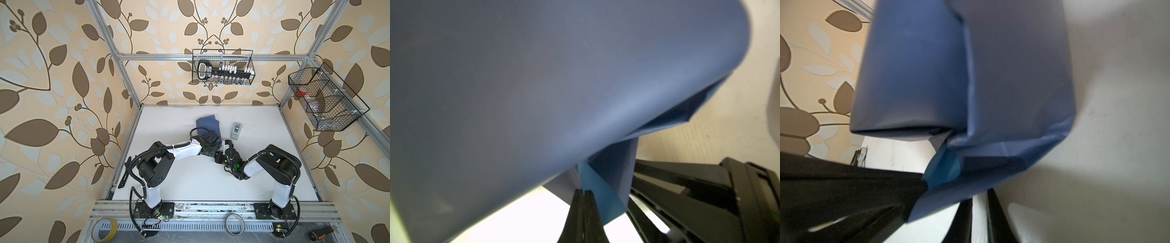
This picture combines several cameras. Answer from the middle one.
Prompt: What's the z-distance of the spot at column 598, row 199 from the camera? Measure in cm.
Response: It's 9.1 cm away.

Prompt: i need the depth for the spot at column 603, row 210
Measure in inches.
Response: 3.4 in, roughly.

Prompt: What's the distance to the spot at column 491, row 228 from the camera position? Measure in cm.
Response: Roughly 13.0 cm.

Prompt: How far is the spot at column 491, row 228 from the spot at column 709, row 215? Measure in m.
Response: About 0.174 m, straight-line.

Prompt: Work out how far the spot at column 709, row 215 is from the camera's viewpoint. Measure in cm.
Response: Depth: 7.5 cm.

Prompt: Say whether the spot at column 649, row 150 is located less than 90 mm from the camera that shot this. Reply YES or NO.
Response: NO

